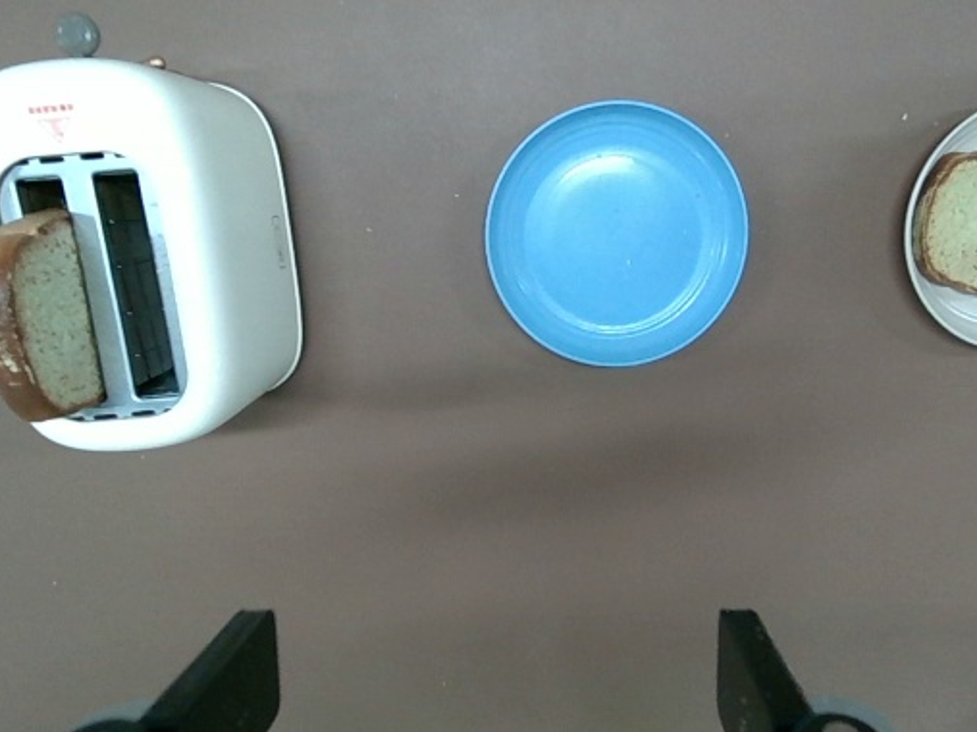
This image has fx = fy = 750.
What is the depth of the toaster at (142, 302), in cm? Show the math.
Actual span ~ 21.6 cm
Opposite edges: (102, 60), (166, 444)
Apparent span = sqrt((166 - 102)**2 + (444 - 60)**2) = 389 px
Distance from the camera = focal length * actual span / apparent span = 750 * 21.6 / 389 = 41.6 cm
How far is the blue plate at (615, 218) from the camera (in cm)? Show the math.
Actual span ~ 19.9 cm
Opposite edges: (616, 101), (616, 365)
Apparent span = 365 - 101 = 264 px
Distance from the camera = focal length * actual span / apparent span = 750 * 19.9 / 264 = 56.5 cm
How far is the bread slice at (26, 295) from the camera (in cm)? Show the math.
Actual span ~ 10.2 cm
Opposite edges: (13, 222), (50, 417)
Apparent span = sqrt((50 - 13)**2 + (417 - 222)**2) = 198 px
Distance from the camera = focal length * actual span / apparent span = 750 * 10.2 / 198 = 38.6 cm
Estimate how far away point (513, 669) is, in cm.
65.9
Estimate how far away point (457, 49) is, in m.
0.553
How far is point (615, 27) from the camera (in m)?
0.554
